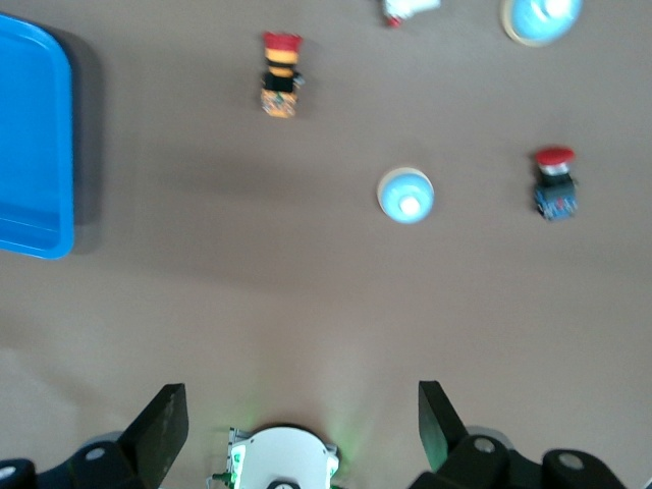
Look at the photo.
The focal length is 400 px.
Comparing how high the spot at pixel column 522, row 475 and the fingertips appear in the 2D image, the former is lower.
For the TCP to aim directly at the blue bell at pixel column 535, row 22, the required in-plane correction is 0.204 m to the right and 0.242 m up.
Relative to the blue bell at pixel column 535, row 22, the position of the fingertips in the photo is lower.
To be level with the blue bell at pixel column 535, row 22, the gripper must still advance 0.225 m.
